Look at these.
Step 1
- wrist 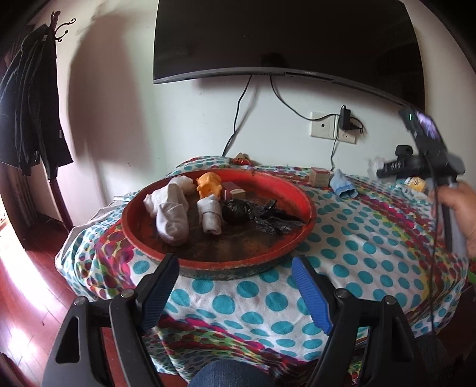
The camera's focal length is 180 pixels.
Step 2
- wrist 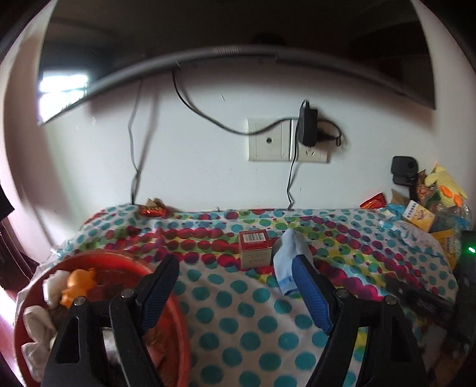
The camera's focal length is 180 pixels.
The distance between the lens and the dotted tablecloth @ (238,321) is twenty centimetres.
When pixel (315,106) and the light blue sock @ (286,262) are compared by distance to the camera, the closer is the light blue sock @ (286,262).
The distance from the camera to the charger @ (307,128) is twenty-eight centimetres.
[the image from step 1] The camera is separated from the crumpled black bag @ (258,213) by twenty-five centimetres.
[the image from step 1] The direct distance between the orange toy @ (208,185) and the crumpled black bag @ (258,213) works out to fifteen centimetres.
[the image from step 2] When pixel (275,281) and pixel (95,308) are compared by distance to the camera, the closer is pixel (95,308).
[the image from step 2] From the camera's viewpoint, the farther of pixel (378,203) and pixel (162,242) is pixel (378,203).
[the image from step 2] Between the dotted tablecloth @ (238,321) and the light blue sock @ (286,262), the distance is ten centimetres.
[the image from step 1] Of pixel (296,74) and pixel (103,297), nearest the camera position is pixel (103,297).
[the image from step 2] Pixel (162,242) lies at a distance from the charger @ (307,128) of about thirty-four centimetres.
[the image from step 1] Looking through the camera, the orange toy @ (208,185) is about thirty-six centimetres away.
